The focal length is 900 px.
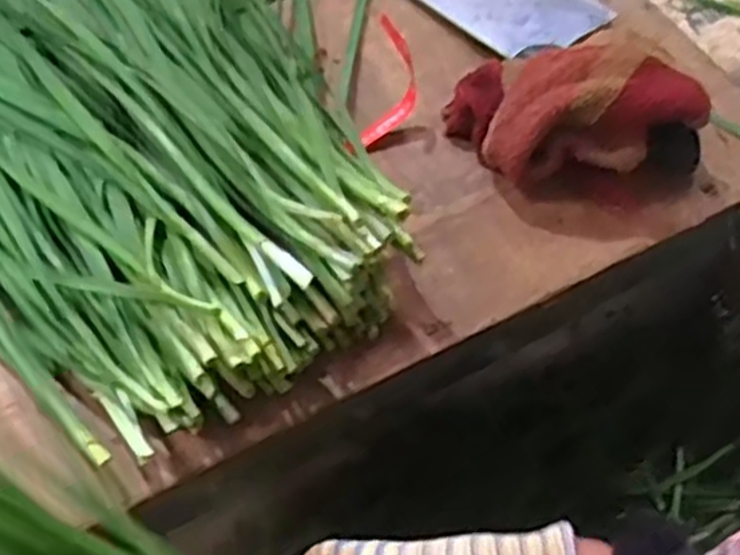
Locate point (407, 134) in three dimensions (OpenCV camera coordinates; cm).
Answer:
(2.2, -8.2, 52.0)

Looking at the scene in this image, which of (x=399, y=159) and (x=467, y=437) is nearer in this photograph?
(x=399, y=159)

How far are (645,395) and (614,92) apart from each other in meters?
0.379

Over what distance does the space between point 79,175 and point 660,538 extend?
315 mm

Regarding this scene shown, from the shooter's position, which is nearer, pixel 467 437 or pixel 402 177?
pixel 402 177

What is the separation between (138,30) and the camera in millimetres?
485

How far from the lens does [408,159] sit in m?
0.507

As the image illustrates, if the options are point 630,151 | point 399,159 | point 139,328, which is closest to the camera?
point 139,328

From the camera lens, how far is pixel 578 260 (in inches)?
18.23

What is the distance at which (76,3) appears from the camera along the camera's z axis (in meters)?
0.507

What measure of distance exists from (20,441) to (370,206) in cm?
19.1

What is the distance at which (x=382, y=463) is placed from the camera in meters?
0.703

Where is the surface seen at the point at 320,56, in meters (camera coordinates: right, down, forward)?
(-0.029, -0.133, 0.558)

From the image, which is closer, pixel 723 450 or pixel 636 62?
pixel 636 62

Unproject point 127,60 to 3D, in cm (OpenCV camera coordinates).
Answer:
(-11.9, -10.7, 46.7)

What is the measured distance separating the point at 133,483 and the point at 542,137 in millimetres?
257

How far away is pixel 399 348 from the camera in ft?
1.444

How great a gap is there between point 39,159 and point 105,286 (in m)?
0.091

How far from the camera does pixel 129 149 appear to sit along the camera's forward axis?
442 millimetres

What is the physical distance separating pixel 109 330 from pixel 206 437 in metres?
0.066

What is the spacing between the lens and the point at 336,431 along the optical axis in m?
0.615

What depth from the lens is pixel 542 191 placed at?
0.485 metres

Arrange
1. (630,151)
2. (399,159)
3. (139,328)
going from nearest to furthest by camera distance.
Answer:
(139,328), (630,151), (399,159)
